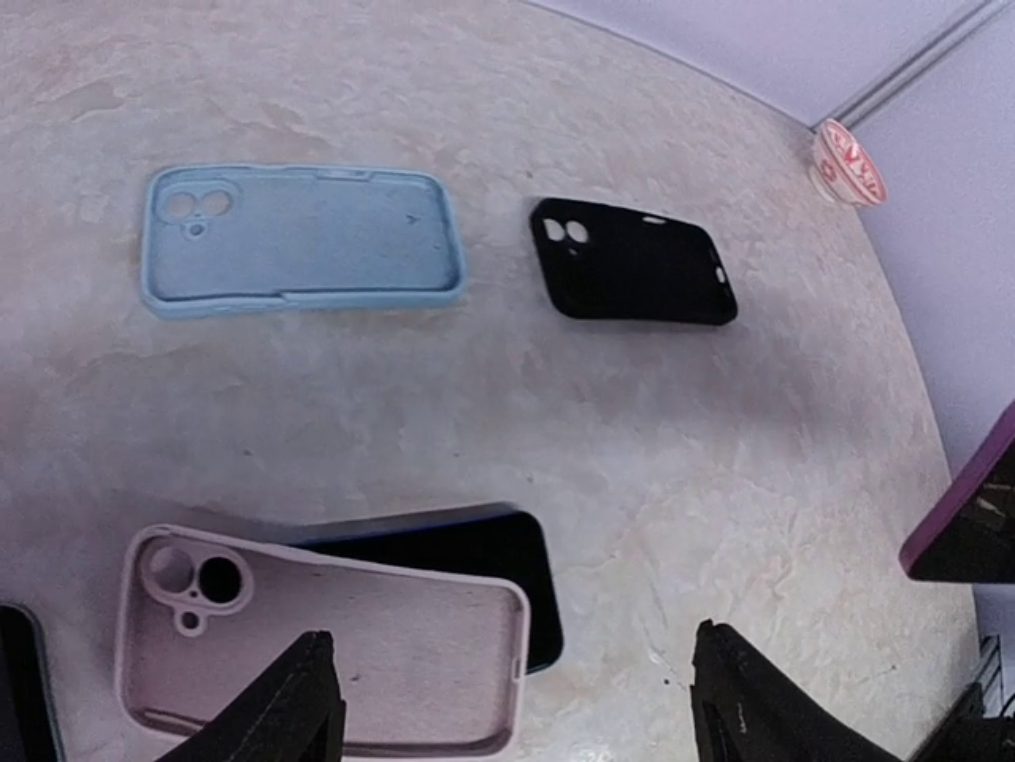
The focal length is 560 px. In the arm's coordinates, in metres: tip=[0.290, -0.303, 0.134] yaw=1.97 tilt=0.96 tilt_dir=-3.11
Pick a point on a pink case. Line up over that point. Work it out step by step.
Pink case: pixel (432, 643)
Where the gripper would land: (372, 636)
Offset right in the picture ≈ 0.024 m
Offset up in the picture ≈ -0.002 m
Picture right, in the arm's axes = (cos(yaw), sin(yaw)) = (cos(1.97), sin(1.97)) = (-0.389, 0.921)
Picture up, in the arm's axes = (-sin(yaw), cos(yaw)) = (-0.921, -0.389)
Move = offset right × picture right + offset up × picture up = 0.024 × (-0.389, 0.921) + (-0.002) × (-0.921, -0.389) = (-0.007, 0.023) m
New position = tip + move = (0.290, -0.303) + (-0.007, 0.023) = (0.283, -0.280) m
Distance to move = √((-0.007)² + 0.023²) = 0.024 m
Already lined up (within 0.02 m)? 0.024 ≥ 0.02, so no
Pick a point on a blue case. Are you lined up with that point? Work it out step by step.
Blue case: pixel (241, 238)
Where the gripper would land: (372, 636)
Offset right in the picture ≈ -0.072 m
Offset up in the picture ≈ 0.163 m
Picture right, in the arm's axes = (cos(yaw), sin(yaw)) = (cos(1.97), sin(1.97)) = (-0.389, 0.921)
Picture up, in the arm's axes = (-sin(yaw), cos(yaw)) = (-0.921, -0.389)
Move = offset right × picture right + offset up × picture up = -0.072 × (-0.389, 0.921) + 0.163 × (-0.921, -0.389) = (-0.122, -0.130) m
New position = tip + move = (0.290, -0.303) + (-0.122, -0.130) = (0.168, -0.433) m
Distance to move = √((-0.122)² + (-0.130)²) = 0.178 m
Lined up (within 0.02 m)? 0.178 ≥ 0.02, so no
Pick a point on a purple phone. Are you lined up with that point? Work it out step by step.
Purple phone: pixel (963, 543)
Where the gripper would land: (372, 636)
Offset right in the picture ≈ 0.131 m
Offset up in the picture ≈ 0.013 m
Picture right, in the arm's axes = (cos(yaw), sin(yaw)) = (cos(1.97), sin(1.97)) = (-0.389, 0.921)
Picture up, in the arm's axes = (-sin(yaw), cos(yaw)) = (-0.921, -0.389)
Move = offset right × picture right + offset up × picture up = 0.131 × (-0.389, 0.921) + 0.013 × (-0.921, -0.389) = (-0.063, 0.116) m
New position = tip + move = (0.290, -0.303) + (-0.063, 0.116) = (0.227, -0.187) m
Distance to move = √((-0.063)² + 0.116²) = 0.132 m
Lined up (within 0.02 m)? 0.132 ≥ 0.02, so no
